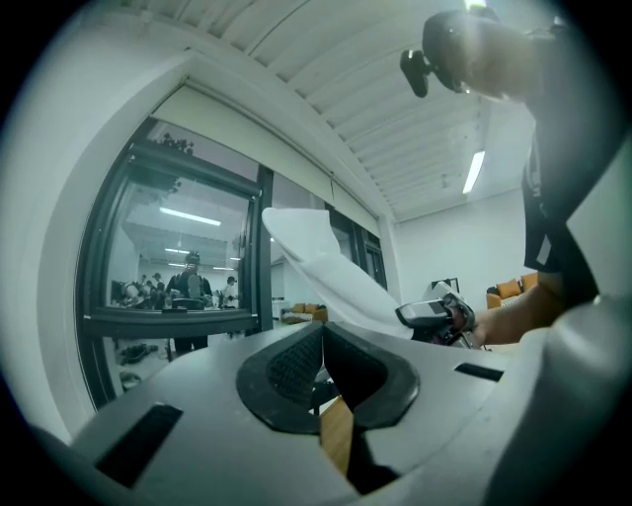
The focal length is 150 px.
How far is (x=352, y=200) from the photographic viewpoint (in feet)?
7.342

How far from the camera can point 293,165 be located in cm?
125.7

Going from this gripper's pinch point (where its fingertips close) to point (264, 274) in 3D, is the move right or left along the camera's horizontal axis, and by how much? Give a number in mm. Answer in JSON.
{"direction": "left", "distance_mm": 328}

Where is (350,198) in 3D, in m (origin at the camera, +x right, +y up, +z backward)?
(0.481, 0.808, -2.178)

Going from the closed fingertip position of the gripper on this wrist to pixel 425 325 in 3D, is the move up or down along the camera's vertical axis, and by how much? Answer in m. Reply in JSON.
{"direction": "down", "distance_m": 0.048}

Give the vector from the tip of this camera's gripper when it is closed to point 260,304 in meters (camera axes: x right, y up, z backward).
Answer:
(-0.336, -0.250, -0.671)

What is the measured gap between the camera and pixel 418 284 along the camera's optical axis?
303.1 centimetres

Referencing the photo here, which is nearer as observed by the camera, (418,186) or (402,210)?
(418,186)

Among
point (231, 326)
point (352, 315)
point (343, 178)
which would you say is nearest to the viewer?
point (352, 315)

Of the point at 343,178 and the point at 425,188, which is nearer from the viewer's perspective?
the point at 343,178

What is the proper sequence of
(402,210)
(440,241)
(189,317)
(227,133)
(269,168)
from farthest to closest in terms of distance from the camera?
(402,210), (440,241), (269,168), (227,133), (189,317)

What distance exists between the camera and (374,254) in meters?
2.869

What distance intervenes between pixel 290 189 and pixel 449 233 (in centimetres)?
366.3

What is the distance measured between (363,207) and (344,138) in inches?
50.78

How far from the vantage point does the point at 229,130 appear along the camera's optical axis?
77.3cm

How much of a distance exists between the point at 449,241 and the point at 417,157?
2.177 meters

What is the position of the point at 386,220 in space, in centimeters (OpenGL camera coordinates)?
(148.9, 66.1, -306.6)

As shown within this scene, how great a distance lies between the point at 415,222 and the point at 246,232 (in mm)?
3829

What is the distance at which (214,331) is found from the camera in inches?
23.18

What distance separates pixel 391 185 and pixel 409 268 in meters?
1.948

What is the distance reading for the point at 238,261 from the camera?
2.695ft

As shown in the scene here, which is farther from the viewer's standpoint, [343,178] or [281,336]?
[343,178]

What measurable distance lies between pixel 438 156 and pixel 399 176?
746mm

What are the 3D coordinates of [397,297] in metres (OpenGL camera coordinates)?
(1.547, -0.921, -2.659)

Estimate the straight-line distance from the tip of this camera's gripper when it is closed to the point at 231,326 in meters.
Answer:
0.791

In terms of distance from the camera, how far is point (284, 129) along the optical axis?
1.155 metres

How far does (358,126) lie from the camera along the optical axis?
4.774ft
